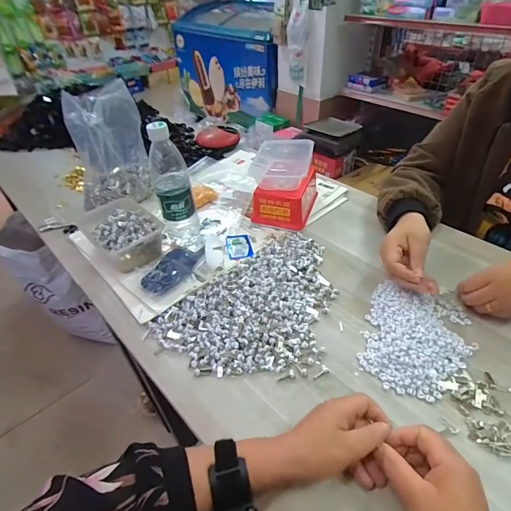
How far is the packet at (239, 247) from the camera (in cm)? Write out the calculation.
Opposite edges: (225, 248), (252, 248)
True size ≈ 5.2 cm
Size in pixels = 252 − 225 = 27 px
Focal length ≈ 340 px
Depth = focal length × true size ÷ size in pixels = 340 × 5.2 ÷ 27 = 65.5 cm
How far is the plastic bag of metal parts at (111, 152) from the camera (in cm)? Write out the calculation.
Opposite edges: (111, 80), (139, 202)
True size ≈ 25.6 cm
Size in pixels = √((139 − 111)² + (202 − 80)²) = 125 px
Depth = focal length × true size ÷ size in pixels = 340 × 25.6 ÷ 125 = 69.6 cm
